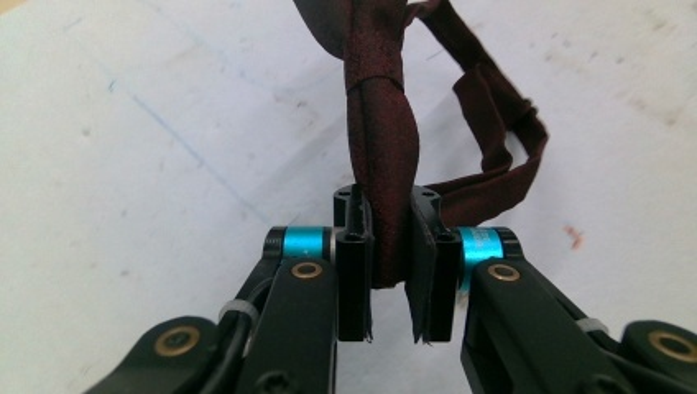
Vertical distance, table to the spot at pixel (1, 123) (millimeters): 0
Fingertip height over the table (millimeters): 54
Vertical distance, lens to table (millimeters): 161
